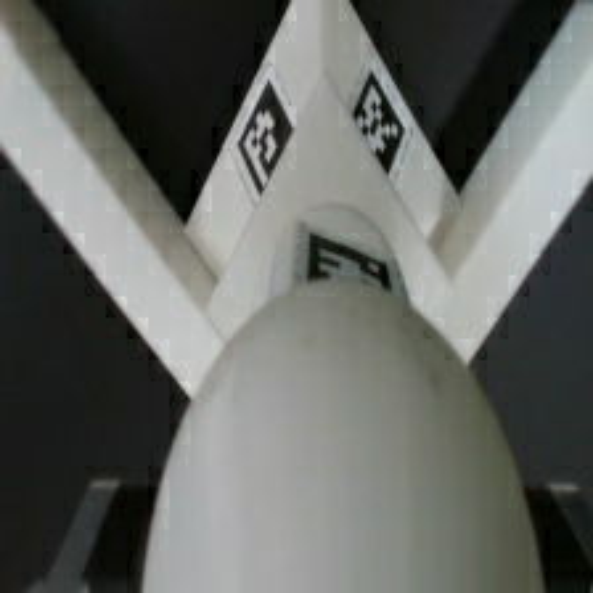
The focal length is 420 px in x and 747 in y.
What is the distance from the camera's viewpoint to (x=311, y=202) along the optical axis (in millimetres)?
129

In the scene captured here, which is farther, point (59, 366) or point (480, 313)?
point (59, 366)

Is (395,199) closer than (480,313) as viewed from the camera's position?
Yes

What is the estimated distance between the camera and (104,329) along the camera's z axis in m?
0.20

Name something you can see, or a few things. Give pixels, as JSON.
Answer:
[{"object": "bulb", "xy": [332, 424]}]

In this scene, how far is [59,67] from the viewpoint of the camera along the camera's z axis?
16.9 centimetres

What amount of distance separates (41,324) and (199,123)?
0.10 m

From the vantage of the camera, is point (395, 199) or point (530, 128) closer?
point (395, 199)

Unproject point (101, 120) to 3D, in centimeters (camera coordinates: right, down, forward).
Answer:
(-8.4, -4.1, 17.7)

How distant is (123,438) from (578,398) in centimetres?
23.4

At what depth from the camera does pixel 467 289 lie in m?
0.17

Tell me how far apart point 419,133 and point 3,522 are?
244mm

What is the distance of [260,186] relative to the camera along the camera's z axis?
174 millimetres

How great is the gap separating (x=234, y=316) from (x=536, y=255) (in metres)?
0.12

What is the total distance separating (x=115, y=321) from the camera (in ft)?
0.67

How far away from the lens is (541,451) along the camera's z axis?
220 millimetres

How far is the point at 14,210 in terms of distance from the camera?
7.59 inches

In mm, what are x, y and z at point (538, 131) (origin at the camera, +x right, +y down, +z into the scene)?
(91, -35, 160)
